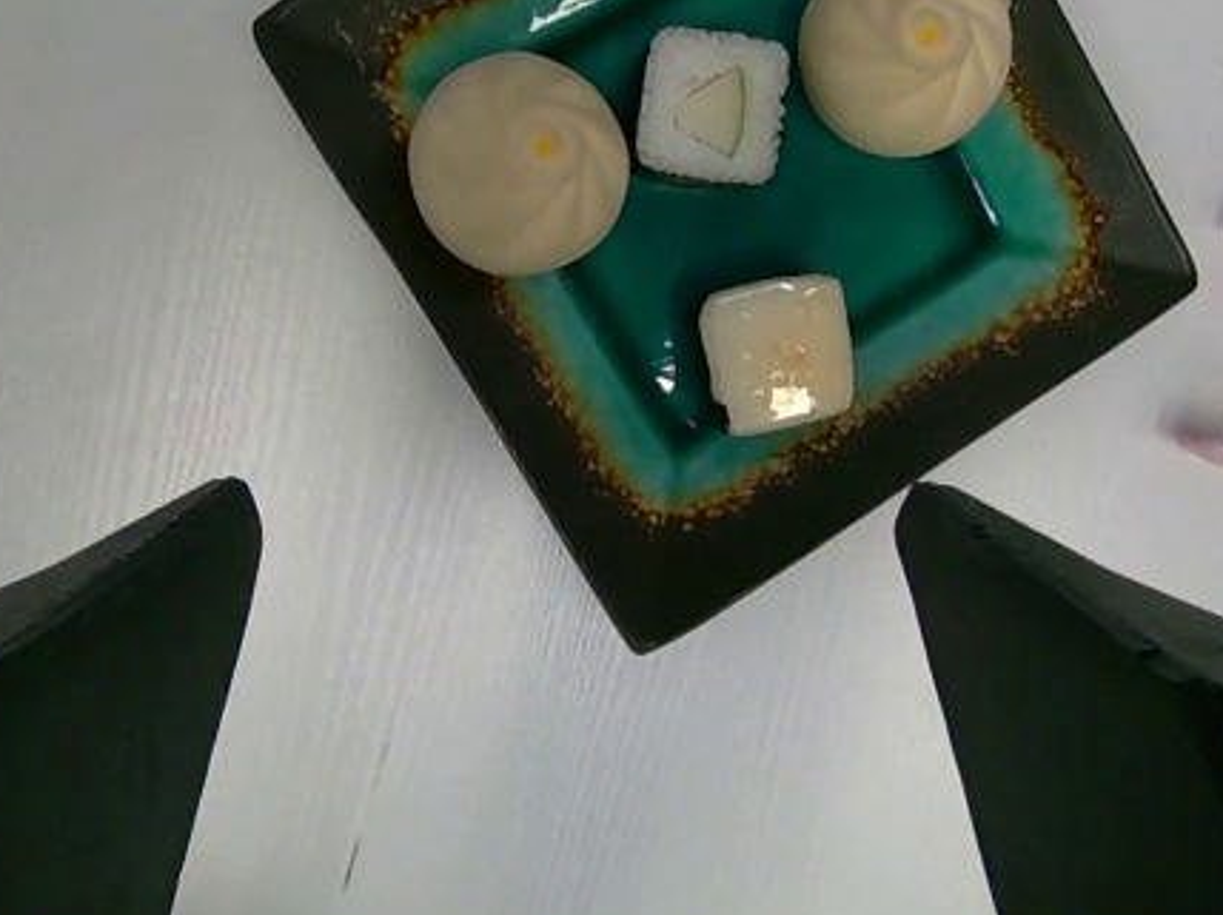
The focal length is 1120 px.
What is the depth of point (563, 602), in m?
0.337
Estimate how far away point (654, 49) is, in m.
0.299
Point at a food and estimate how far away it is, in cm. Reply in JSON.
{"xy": [902, 32], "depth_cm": 29.3}
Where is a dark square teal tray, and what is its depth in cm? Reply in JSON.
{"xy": [1004, 257], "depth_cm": 33.9}
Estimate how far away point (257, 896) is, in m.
0.329
